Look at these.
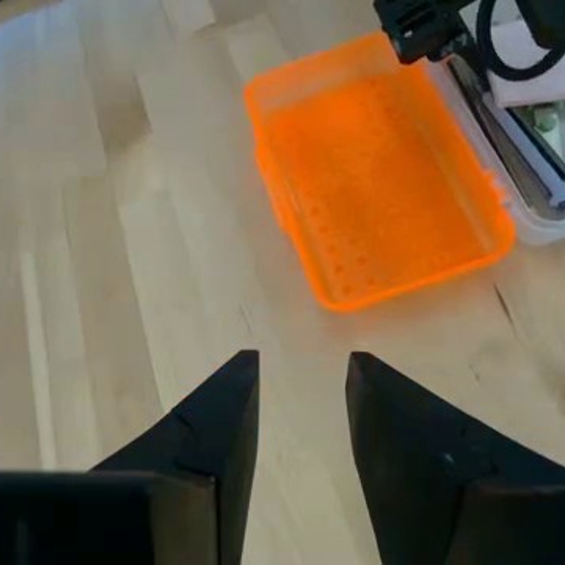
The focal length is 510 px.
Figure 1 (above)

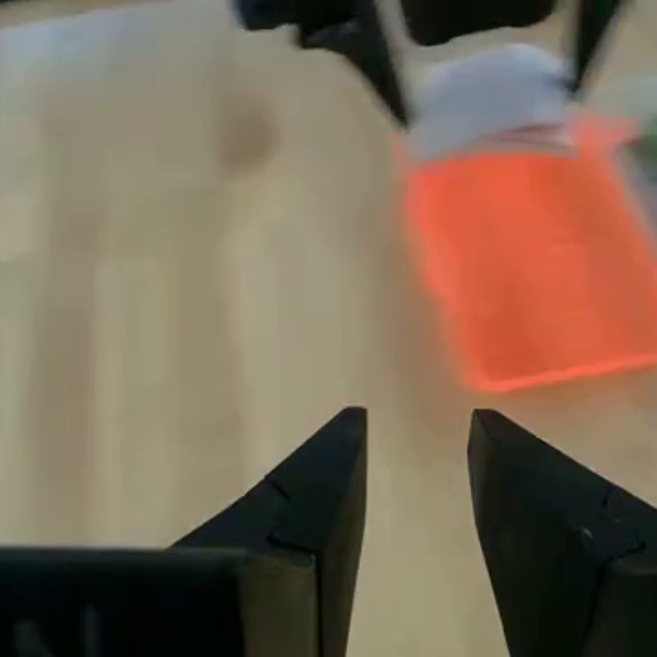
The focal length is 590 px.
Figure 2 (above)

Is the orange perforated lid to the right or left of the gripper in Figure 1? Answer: right
